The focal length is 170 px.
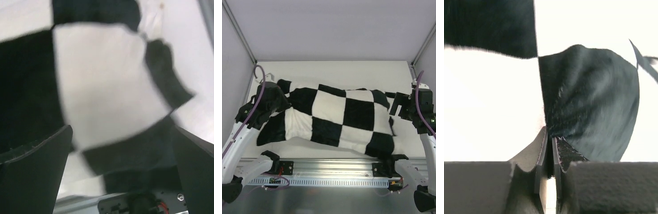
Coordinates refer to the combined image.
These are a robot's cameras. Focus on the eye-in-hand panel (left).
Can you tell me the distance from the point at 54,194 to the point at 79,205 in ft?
1.169

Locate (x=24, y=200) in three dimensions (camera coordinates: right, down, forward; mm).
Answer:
(-38, 43, 82)

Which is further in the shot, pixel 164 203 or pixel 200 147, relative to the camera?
pixel 164 203

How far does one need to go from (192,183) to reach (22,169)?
93 millimetres

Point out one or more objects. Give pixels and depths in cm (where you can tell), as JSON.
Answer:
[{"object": "checkered pillowcase", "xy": [103, 85]}, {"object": "pale table", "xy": [192, 49], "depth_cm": 39.6}, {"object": "dark bracket", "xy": [143, 205], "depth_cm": 30.1}]

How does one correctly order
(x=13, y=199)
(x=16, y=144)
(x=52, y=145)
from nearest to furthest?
1. (x=13, y=199)
2. (x=52, y=145)
3. (x=16, y=144)

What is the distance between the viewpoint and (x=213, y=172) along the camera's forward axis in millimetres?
74

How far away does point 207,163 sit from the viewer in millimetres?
80

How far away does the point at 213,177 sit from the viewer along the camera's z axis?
0.242 feet

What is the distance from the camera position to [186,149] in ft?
0.355

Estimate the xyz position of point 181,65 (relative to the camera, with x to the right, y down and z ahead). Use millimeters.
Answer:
(179, -100, 403)

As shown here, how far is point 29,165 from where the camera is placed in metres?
0.086

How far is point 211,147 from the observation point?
8.8cm

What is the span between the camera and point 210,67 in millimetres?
392

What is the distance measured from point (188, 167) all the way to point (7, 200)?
9.7 cm

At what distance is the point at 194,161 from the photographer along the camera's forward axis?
3.75 inches

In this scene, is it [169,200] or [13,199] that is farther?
[169,200]
